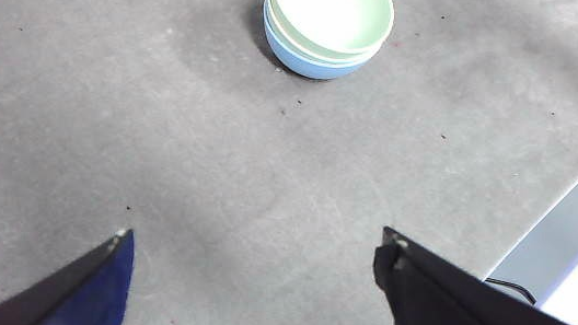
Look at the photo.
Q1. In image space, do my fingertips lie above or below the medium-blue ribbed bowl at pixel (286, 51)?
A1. Below.

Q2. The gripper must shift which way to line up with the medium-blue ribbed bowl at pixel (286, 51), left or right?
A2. Right.

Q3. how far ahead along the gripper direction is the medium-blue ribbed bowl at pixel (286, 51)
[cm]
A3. 42.9 centimetres.

